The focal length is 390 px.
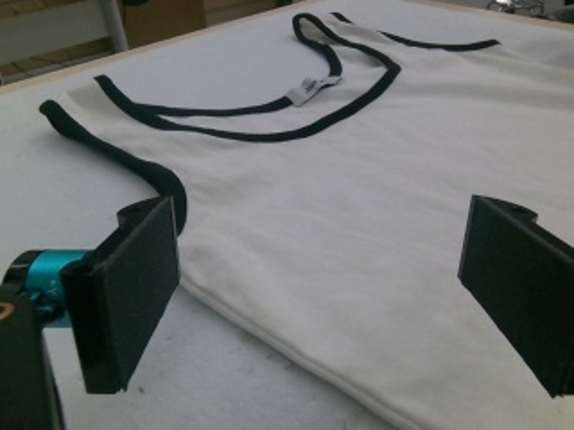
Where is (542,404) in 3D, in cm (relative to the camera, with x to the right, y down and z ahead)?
(8.0, 5.9, 12.1)

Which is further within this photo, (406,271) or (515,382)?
(406,271)

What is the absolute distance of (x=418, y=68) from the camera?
0.342m

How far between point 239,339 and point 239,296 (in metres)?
0.019

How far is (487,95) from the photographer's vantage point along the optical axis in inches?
11.48

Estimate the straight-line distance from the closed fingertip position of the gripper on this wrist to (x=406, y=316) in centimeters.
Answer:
5.6

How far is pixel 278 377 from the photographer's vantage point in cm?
12.7

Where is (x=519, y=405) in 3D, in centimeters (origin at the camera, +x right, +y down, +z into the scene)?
(7.2, 5.9, 12.0)

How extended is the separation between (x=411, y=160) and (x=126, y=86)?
0.228m

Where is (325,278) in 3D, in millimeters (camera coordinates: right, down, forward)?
(16, 26, 159)

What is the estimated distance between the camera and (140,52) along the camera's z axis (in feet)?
1.219

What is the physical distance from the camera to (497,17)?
47.1 centimetres

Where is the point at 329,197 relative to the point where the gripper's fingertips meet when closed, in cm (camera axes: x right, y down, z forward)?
(1.2, -1.6, 8.6)

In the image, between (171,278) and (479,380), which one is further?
(479,380)

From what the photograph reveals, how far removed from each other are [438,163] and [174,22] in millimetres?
1630

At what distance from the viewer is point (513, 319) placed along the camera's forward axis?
8.4 cm

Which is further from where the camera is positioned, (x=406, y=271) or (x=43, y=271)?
(x=406, y=271)

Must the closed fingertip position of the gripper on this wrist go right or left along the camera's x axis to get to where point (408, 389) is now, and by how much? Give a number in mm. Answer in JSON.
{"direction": "right", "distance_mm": 30}

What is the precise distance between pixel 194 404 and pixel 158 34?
175.7cm

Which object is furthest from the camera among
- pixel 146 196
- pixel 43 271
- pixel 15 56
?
pixel 15 56

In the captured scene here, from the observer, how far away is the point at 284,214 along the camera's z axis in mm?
190

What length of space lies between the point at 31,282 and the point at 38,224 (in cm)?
13.1

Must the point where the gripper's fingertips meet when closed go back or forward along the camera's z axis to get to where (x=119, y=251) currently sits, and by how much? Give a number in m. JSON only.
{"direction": "back", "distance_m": 0.041}

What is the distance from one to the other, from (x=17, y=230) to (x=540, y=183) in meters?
0.266

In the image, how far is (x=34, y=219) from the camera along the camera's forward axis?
0.187 metres

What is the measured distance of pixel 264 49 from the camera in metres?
0.383

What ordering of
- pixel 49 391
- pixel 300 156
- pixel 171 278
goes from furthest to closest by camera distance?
pixel 300 156 > pixel 171 278 > pixel 49 391
